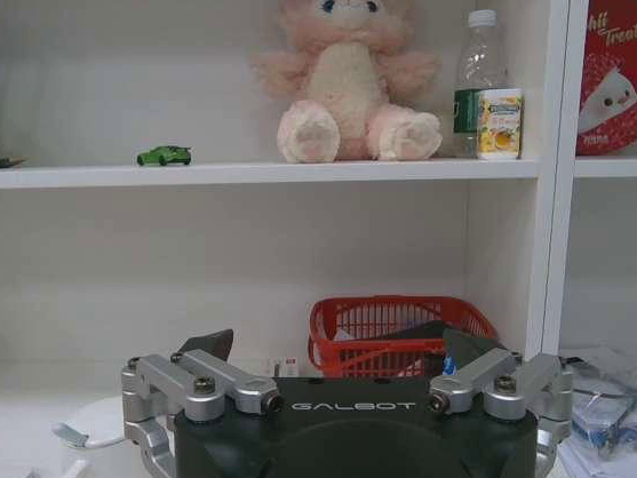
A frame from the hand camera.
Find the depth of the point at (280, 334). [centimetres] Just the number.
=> 77.5
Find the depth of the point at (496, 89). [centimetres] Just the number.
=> 50.7
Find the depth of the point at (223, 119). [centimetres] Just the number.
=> 70.3
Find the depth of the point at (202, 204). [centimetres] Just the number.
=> 73.1
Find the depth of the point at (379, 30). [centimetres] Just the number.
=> 57.9
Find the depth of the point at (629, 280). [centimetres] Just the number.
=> 74.8
